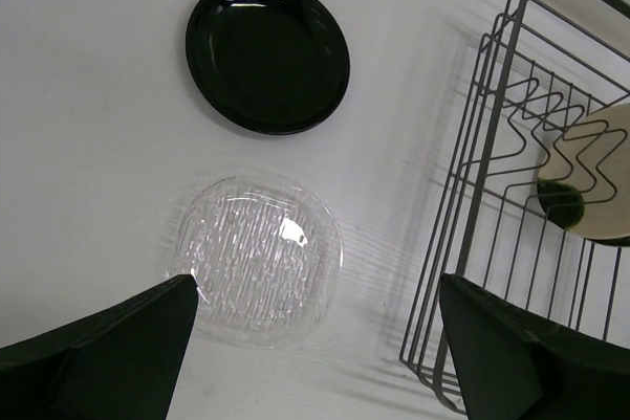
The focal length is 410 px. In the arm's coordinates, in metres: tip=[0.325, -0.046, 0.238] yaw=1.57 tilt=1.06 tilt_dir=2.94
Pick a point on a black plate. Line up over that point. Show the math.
Black plate: at (267, 54)
Going straight down, the gripper lands at: (240, 290)
Offset right in the image ≈ 0.018 m
Offset up in the image ≈ 0.214 m
Image right, in the arm's axes = (cos(yaw), sin(yaw)) = (cos(1.57), sin(1.57)) = (0.001, 1.000)
Image up, in the arm's axes = (-sin(yaw), cos(yaw)) = (-1.000, 0.001)
Move = offset right * image right + offset up * image up = 0.018 * (0.001, 1.000) + 0.214 * (-1.000, 0.001) = (-0.214, 0.018) m
Goal = tip + move = (0.325, -0.046) + (-0.214, 0.018) = (0.111, -0.028) m
Length of the move = sqrt((-0.214)^2 + 0.018^2) = 0.215 m
Lined up already (within 0.02 m)? 0.215 >= 0.02, so no
